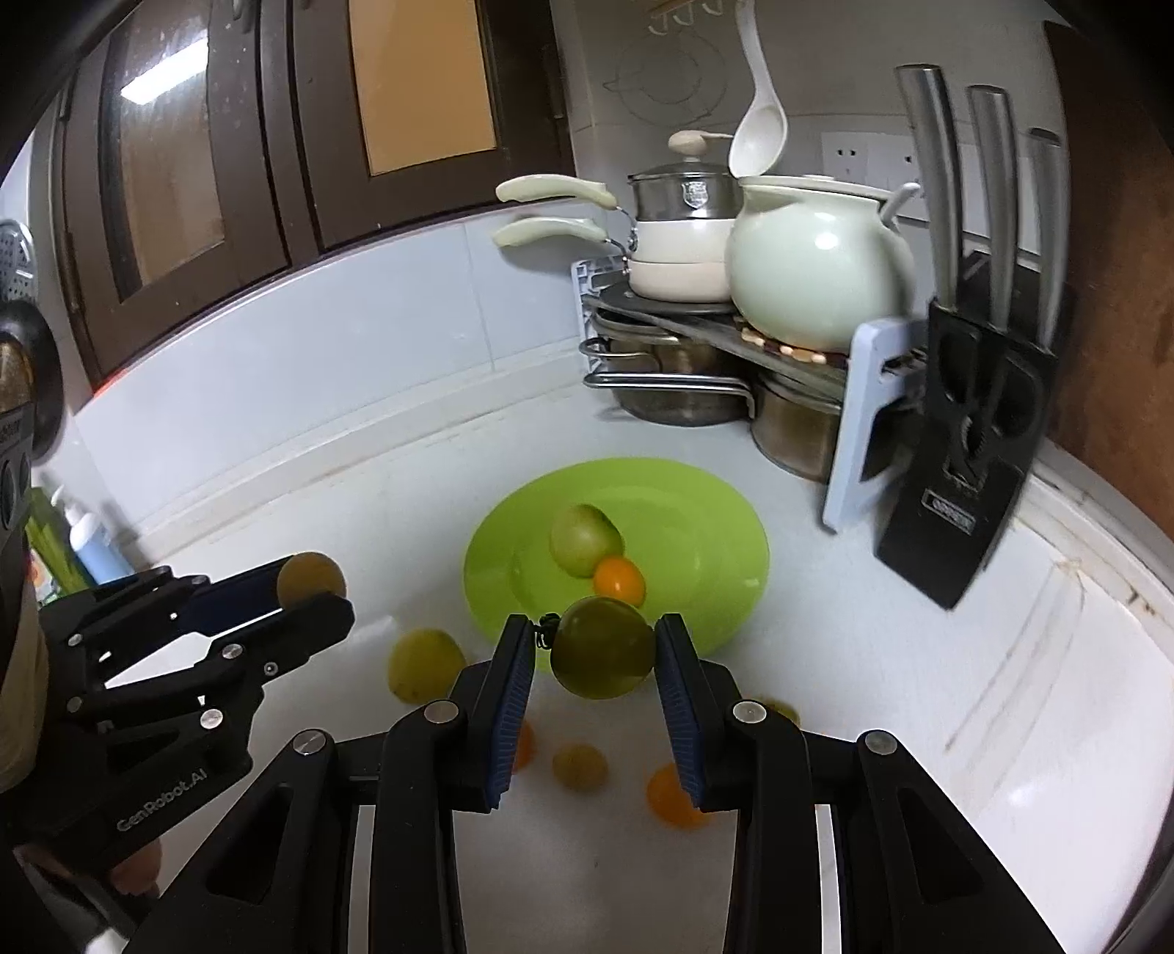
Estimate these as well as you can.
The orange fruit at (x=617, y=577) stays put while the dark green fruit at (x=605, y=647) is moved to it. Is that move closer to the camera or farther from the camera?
farther
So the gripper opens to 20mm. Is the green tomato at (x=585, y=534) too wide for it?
yes
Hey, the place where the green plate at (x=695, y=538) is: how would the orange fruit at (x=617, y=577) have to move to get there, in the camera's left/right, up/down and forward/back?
right by 62mm; up by 20mm; forward by 56mm
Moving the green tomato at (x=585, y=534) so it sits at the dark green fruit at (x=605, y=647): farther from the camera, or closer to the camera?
closer
